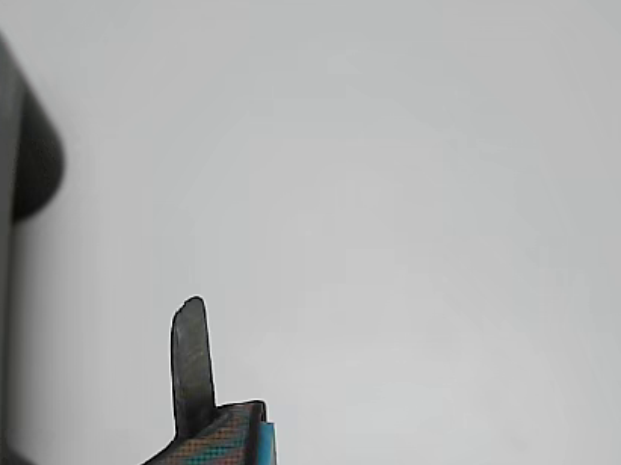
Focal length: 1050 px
Query: Could you estimate how far the spot at (x=56, y=186) is from the camera, in cm?
Result: 33.7 cm
Query: please estimate depth for the spot at (x=145, y=240)
In cm, please.
Result: 32.6 cm
Query: Depth reading at the spot at (x=79, y=274), in cm?
Result: 32.3 cm
